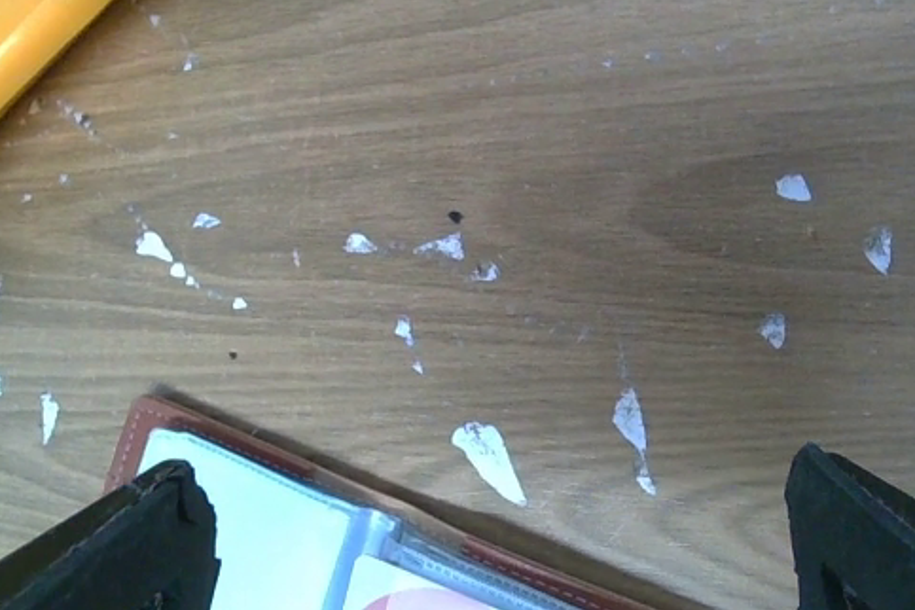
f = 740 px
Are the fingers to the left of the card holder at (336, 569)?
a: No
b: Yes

a

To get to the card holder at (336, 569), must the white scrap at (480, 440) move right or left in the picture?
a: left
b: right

a

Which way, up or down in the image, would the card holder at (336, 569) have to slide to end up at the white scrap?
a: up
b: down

a

